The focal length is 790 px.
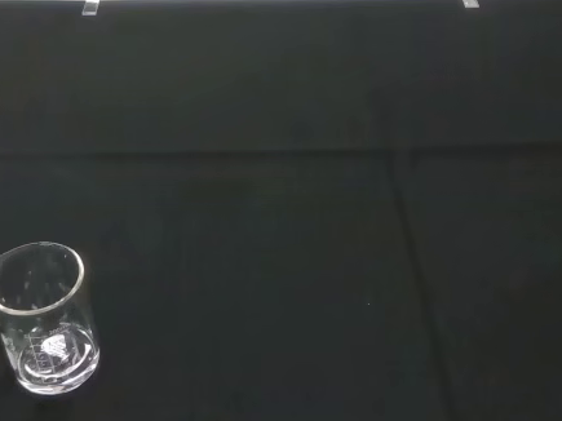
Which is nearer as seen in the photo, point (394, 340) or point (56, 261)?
point (56, 261)

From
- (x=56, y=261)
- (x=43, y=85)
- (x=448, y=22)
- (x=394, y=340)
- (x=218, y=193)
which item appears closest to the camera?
(x=56, y=261)

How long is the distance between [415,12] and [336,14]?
10.8 cm

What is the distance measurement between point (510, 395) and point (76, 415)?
323 millimetres

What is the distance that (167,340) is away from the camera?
63.2 cm

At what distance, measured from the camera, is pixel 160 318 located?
649 mm

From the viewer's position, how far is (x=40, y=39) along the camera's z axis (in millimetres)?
982

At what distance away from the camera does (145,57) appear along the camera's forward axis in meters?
0.96

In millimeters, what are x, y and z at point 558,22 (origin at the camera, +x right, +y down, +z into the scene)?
(365, -248, 1052)

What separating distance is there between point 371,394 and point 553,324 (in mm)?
172

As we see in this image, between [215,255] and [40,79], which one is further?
[40,79]

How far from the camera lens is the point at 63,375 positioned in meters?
0.58

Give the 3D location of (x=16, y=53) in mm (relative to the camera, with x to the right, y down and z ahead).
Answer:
(-322, -191, 957)

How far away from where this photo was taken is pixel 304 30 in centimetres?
102.1

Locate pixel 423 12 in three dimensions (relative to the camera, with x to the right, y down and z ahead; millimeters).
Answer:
(191, -268, 1068)

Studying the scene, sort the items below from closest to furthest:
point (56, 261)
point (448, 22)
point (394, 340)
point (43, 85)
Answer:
1. point (56, 261)
2. point (394, 340)
3. point (43, 85)
4. point (448, 22)

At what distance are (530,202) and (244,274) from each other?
0.29 metres

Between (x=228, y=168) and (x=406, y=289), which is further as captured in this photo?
(x=228, y=168)

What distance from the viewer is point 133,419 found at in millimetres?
577

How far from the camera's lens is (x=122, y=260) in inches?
27.42

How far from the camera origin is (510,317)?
66.3cm

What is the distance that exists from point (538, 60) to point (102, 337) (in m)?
0.64

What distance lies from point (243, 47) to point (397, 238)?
37.8 cm
